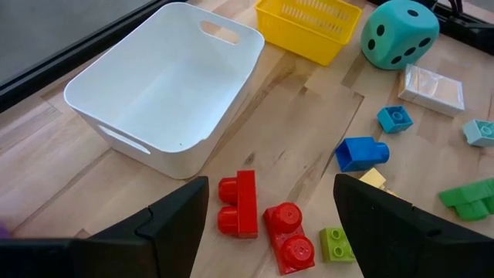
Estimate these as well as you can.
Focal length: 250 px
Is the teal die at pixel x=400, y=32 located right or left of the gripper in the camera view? right
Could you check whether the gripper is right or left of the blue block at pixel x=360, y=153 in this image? left
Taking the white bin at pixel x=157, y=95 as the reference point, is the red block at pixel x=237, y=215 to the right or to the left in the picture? right
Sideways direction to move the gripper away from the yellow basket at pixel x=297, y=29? left
